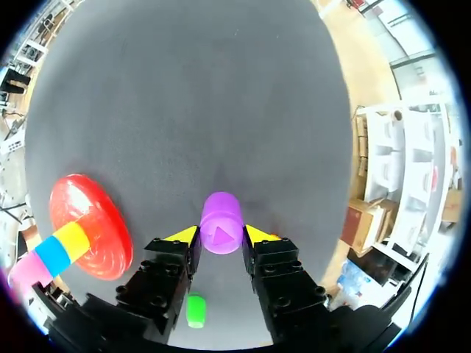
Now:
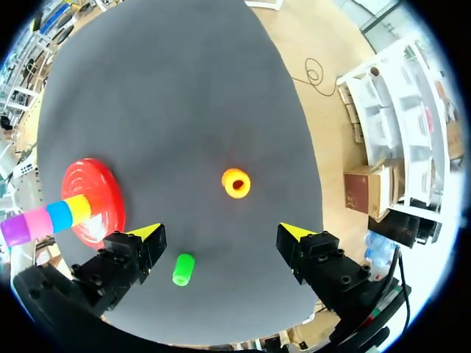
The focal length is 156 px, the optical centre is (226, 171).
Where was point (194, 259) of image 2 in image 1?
[205, 301]
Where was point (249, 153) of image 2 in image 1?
[293, 220]
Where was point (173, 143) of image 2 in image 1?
[209, 193]
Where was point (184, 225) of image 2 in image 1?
[202, 276]
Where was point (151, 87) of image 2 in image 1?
[188, 97]
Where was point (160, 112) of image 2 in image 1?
[196, 142]
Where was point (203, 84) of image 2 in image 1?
[265, 118]
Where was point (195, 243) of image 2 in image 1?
[209, 290]
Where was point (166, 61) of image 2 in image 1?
[217, 61]
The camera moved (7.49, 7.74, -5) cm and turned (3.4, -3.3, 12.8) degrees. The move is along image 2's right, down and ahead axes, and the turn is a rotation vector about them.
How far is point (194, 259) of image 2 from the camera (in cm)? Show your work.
Match in image 1: (205, 301)
Lens distortion: too large to triangulate
Depth ≈ 22.5 cm
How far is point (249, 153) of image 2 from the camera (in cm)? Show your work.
Match in image 1: (293, 220)
Lens distortion: too large to triangulate
Depth ≈ 22.0 cm
